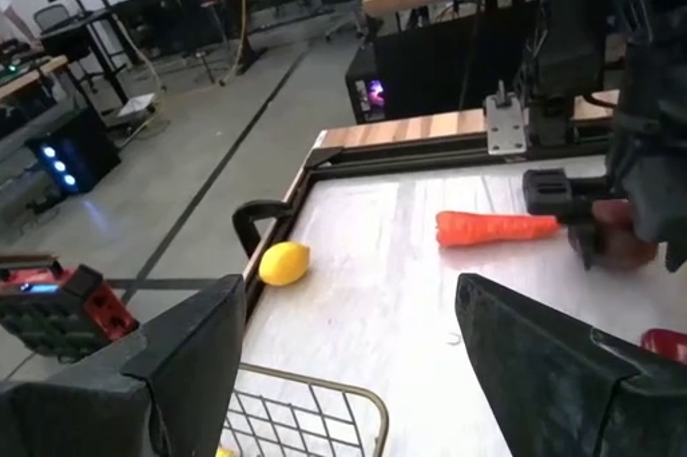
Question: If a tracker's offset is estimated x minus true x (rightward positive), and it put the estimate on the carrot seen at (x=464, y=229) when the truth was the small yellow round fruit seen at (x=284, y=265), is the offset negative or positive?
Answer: positive

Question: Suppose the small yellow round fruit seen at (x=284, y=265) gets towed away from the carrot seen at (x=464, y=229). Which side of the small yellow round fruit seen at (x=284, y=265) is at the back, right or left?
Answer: right

